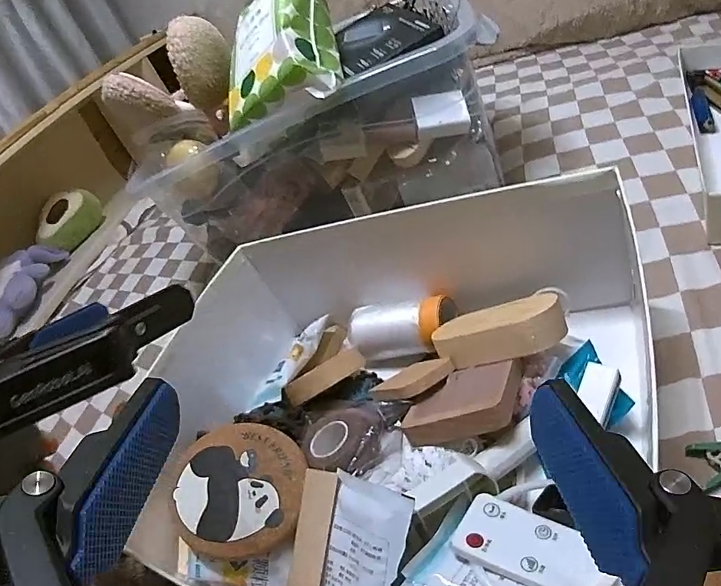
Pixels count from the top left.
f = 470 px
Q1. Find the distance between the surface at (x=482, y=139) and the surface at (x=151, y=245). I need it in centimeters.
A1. approx. 60.3cm

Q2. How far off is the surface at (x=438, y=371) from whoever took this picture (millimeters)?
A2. approx. 287mm

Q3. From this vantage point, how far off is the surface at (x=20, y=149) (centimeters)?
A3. approx. 66.6cm

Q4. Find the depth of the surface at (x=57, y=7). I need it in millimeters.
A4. approx. 937mm

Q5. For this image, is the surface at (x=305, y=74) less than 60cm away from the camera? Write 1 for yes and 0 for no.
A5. 1

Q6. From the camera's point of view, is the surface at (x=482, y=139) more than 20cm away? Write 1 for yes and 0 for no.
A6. 1

